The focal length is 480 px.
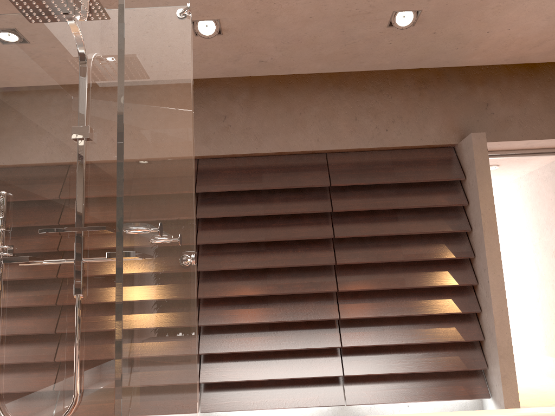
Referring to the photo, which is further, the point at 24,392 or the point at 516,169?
the point at 516,169

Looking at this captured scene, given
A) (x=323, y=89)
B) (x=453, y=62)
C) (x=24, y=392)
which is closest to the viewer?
(x=24, y=392)

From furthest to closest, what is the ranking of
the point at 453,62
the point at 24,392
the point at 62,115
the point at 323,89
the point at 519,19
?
the point at 323,89, the point at 453,62, the point at 519,19, the point at 62,115, the point at 24,392

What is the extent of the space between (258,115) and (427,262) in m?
1.66

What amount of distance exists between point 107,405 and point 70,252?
597mm

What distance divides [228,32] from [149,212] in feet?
6.36

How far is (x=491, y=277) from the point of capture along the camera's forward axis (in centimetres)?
320

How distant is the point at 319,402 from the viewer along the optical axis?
324cm

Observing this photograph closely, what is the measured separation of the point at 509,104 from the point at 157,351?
3395mm

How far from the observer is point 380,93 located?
12.1ft

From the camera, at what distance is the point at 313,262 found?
134 inches

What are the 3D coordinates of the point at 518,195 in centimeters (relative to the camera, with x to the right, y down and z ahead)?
(192, -10, 383)

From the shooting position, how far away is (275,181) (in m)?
3.51

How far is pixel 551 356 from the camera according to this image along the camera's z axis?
11.9 feet

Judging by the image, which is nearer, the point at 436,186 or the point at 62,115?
the point at 62,115

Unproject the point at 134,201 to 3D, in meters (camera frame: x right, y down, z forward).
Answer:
(-0.33, -0.01, 1.10)

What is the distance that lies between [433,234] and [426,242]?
0.09 m

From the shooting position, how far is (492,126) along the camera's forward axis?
3635 millimetres

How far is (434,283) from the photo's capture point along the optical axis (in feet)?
11.0

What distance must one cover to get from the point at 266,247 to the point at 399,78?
65.1 inches

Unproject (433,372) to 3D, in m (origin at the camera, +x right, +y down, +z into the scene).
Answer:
(1.09, 1.15, 3.35)

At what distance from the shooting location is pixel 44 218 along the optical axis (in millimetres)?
1910

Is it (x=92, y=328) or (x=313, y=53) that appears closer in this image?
(x=92, y=328)
